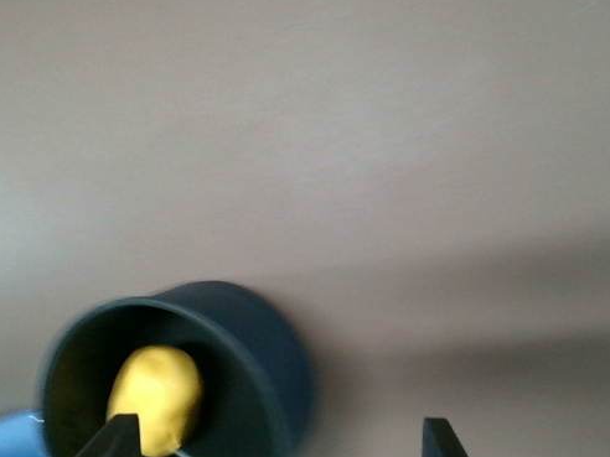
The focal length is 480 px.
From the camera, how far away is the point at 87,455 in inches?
4.78

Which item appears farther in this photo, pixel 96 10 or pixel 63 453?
pixel 96 10

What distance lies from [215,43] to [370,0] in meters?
0.11

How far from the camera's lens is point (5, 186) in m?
0.40

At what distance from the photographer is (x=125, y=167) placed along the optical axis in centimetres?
37.0

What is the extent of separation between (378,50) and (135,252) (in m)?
0.23

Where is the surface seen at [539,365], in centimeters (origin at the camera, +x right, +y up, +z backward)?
(14.9, -8.7, -29.5)

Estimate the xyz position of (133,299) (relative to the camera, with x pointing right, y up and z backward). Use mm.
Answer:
(-97, -40, -272)

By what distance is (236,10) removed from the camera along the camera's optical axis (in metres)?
0.34

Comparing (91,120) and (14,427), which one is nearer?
(14,427)

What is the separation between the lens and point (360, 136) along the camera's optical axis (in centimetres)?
31.8

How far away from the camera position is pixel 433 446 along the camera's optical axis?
0.13m

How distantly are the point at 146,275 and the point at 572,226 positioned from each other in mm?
300

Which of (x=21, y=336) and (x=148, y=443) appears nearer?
(x=148, y=443)

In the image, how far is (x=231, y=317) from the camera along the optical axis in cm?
28.5

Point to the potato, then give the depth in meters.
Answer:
(156, 399), 0.306 meters

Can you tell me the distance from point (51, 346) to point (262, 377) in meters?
0.25

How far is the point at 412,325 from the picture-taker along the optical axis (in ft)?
1.04

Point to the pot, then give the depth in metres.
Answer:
[279, 374], 0.278 metres
